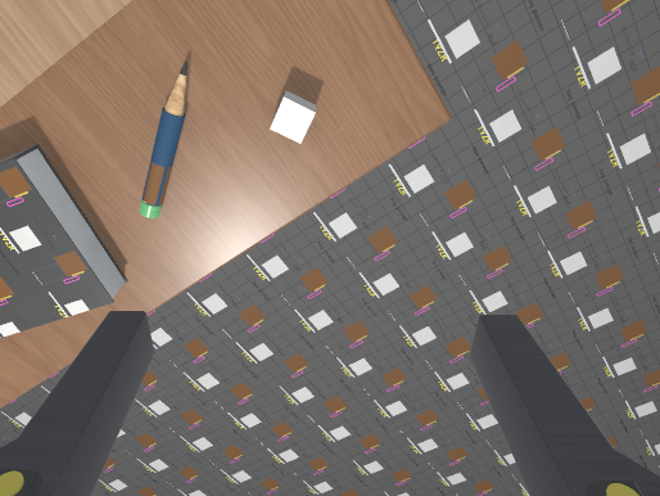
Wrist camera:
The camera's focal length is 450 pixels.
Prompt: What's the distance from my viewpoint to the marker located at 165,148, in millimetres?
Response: 305mm

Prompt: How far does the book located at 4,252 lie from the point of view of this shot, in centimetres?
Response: 32.2cm

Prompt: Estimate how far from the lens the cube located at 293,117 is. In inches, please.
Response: 11.5in

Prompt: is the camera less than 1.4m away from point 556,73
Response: yes

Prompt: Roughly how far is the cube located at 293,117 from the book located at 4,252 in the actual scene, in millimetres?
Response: 238mm

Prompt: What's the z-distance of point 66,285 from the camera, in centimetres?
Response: 33.8cm

